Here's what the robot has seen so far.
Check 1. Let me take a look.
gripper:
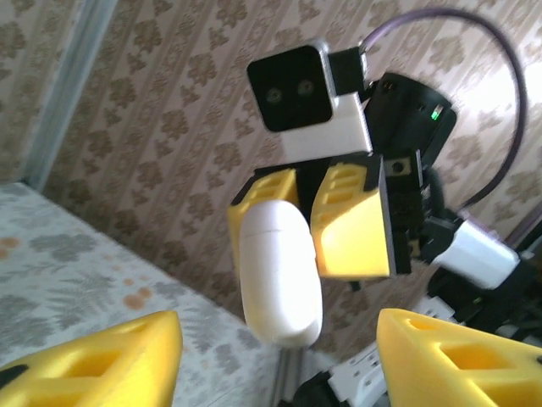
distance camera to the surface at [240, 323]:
73.2 cm
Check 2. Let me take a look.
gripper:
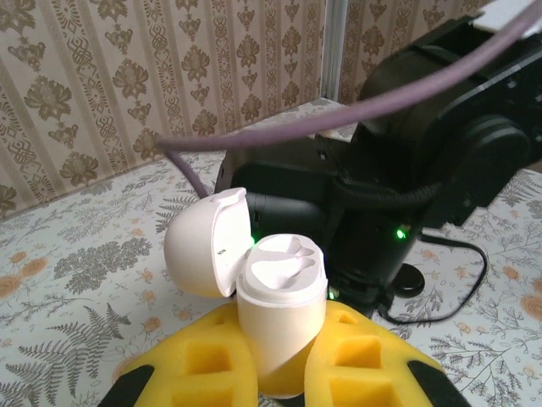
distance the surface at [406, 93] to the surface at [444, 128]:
2.6 cm
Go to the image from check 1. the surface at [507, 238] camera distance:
69.3 cm
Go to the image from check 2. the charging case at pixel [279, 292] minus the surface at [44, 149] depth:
-50.4 cm
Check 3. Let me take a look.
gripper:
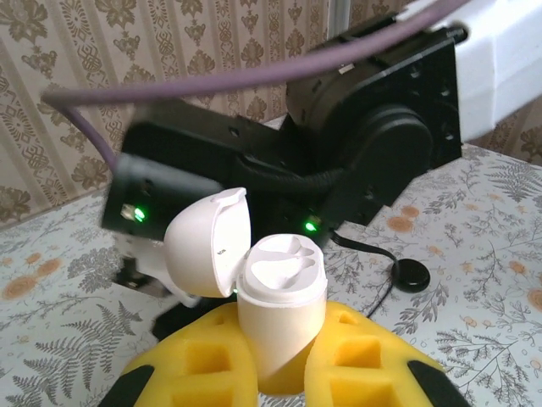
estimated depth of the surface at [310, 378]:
6.0 cm
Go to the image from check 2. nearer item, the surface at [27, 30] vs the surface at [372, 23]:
the surface at [27, 30]
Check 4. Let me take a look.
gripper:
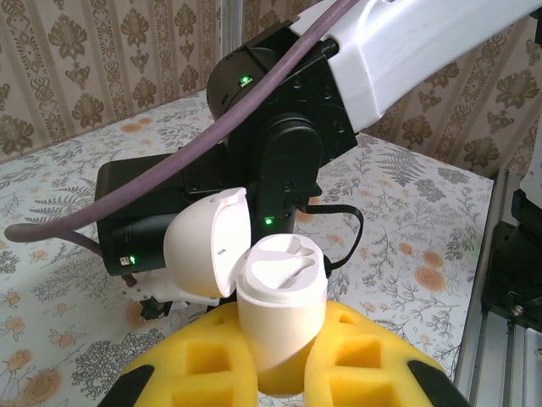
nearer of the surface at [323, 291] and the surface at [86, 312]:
the surface at [323, 291]
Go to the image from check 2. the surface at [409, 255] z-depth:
47.3 cm
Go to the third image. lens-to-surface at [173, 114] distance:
15.1 cm
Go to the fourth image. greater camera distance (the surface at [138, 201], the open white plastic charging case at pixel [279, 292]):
the surface at [138, 201]
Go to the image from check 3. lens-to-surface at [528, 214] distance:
52.9 cm
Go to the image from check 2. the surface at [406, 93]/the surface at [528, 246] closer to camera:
the surface at [406, 93]
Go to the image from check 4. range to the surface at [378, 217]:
53.0 cm
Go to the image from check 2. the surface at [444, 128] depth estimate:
13.9 cm
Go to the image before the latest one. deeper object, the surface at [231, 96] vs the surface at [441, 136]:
the surface at [231, 96]
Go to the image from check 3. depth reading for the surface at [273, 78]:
11.4 cm
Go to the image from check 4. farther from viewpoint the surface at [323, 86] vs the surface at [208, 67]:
the surface at [208, 67]
